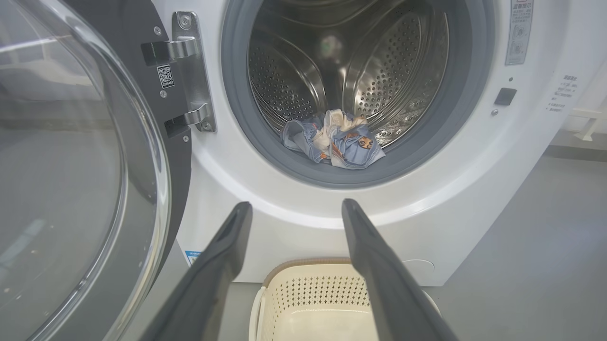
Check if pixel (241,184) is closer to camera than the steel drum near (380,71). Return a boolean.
true
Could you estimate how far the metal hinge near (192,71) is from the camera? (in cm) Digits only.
24.9
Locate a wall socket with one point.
not visible
